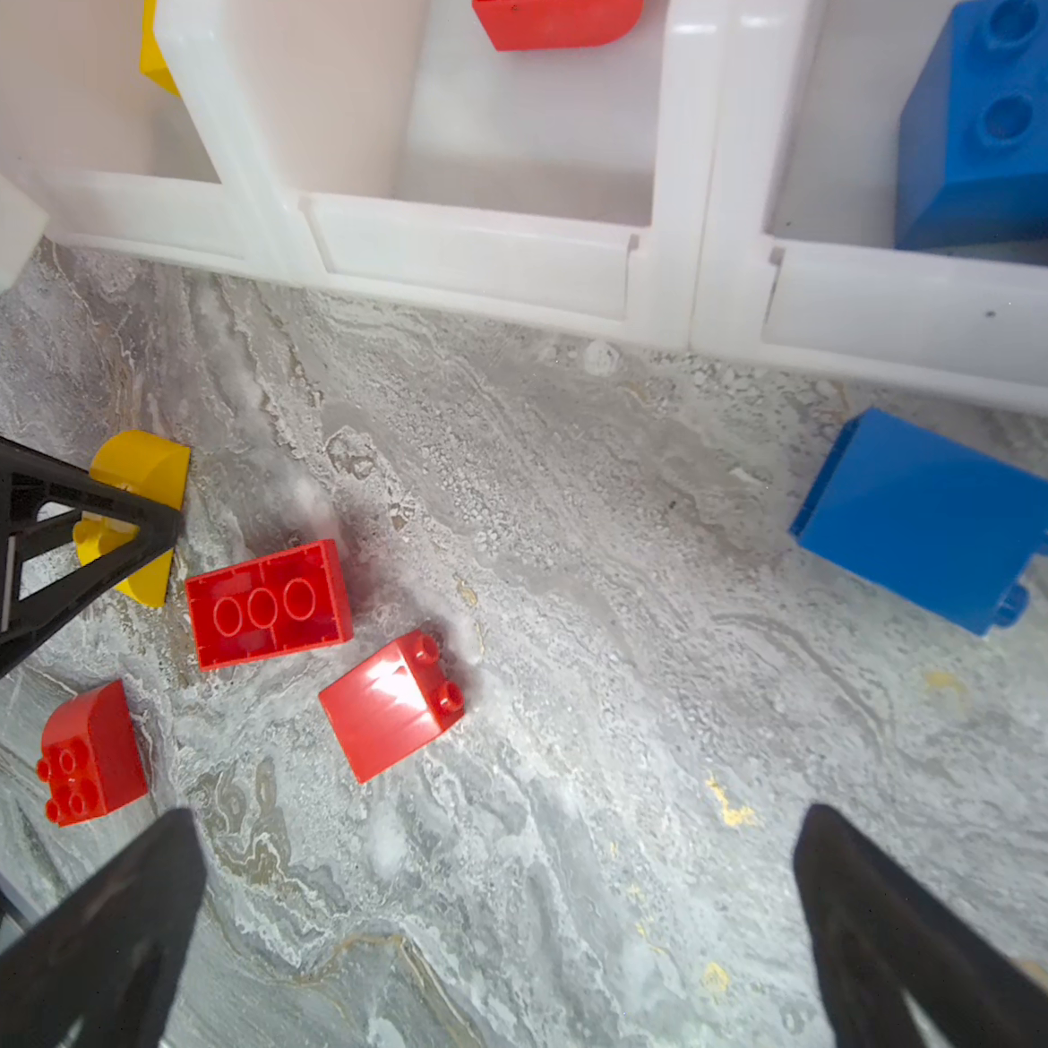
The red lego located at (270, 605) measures 3.2 cm across.
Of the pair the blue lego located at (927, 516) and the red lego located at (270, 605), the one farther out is the red lego.
